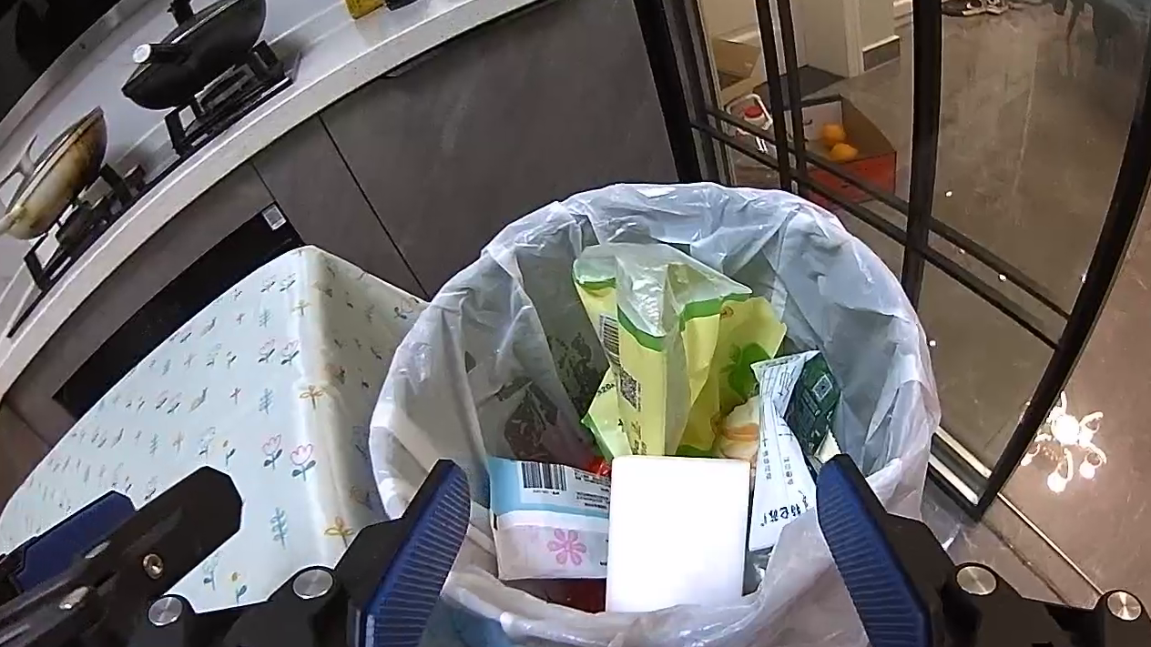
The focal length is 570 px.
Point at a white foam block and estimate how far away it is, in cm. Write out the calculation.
Location: (677, 510)
Edge pixels: (609, 533), (746, 538)
Apparent span = sqrt((746 - 609)^2 + (538 - 533)^2) = 137 px
True span: about 6.7 cm
Depth = focal length * true span / apparent span = 570 * 6.7 / 137 = 27.9 cm
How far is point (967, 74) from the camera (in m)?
0.466
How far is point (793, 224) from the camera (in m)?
0.281
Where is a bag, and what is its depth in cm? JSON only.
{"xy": [500, 367], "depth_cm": 33.2}
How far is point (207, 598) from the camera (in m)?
0.197
